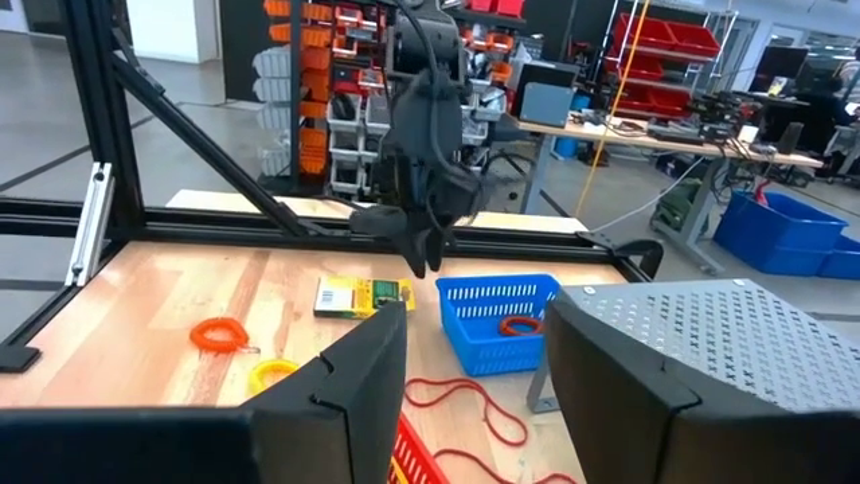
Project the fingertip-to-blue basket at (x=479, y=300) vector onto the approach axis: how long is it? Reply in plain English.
The forward distance from the fingertips along the tool axis to the blue basket at (x=479, y=300) is 36.6 cm.

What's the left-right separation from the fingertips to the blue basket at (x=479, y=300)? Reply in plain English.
Taken left-right from the claw, the blue basket at (x=479, y=300) is located 4.4 cm right.

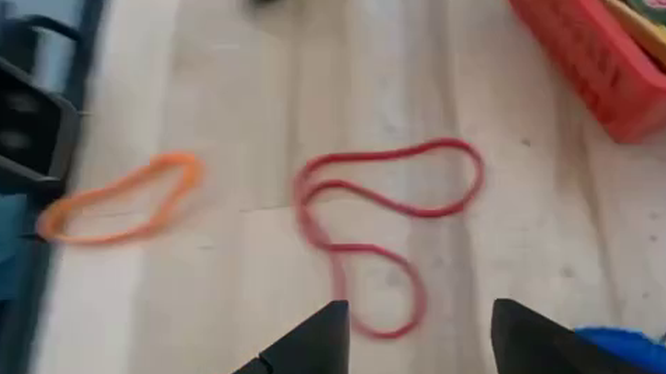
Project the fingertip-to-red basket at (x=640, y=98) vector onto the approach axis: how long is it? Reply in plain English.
The forward distance from the fingertips along the tool axis to the red basket at (x=640, y=98) is 3.4 cm.

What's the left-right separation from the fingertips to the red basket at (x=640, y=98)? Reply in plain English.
Taken left-right from the claw, the red basket at (x=640, y=98) is located 6.2 cm right.

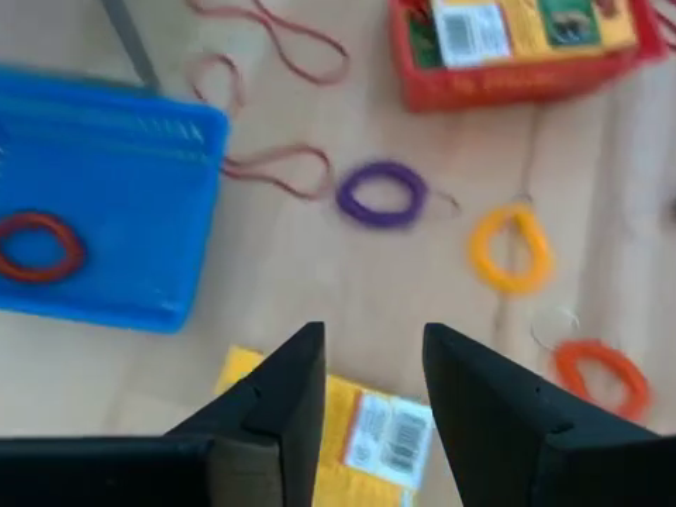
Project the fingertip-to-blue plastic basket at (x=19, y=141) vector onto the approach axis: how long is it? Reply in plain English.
The forward distance from the fingertips along the tool axis to the blue plastic basket at (x=19, y=141) is 18.1 cm.

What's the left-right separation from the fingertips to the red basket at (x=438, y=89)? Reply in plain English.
Taken left-right from the claw, the red basket at (x=438, y=89) is located 5.0 cm right.

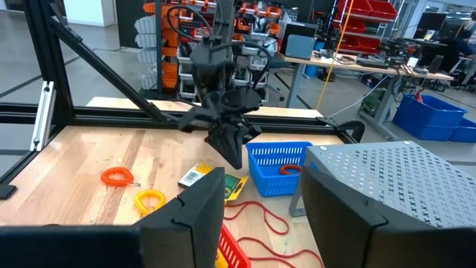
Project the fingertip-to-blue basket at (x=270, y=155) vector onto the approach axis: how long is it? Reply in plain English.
The forward distance from the fingertips along the tool axis to the blue basket at (x=270, y=155) is 37.5 cm.

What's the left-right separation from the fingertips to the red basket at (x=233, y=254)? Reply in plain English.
Taken left-right from the claw, the red basket at (x=233, y=254) is located 1.7 cm left.

